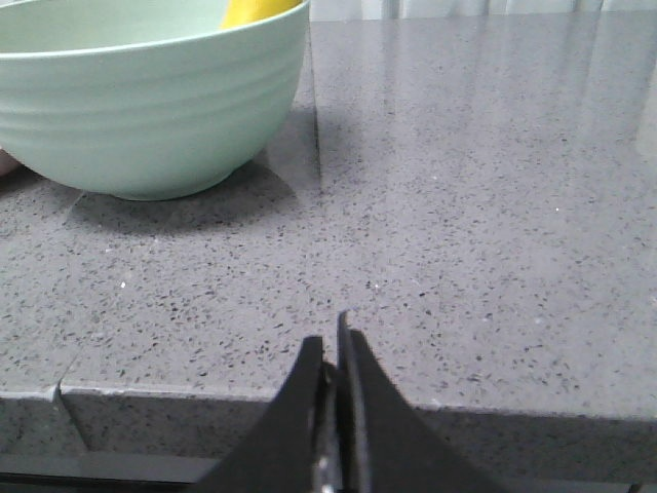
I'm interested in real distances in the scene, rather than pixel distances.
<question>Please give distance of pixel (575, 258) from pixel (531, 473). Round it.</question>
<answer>10 centimetres.</answer>
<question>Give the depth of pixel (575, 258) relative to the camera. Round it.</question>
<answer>23 centimetres.</answer>
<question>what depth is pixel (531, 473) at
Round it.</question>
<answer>18 centimetres.</answer>
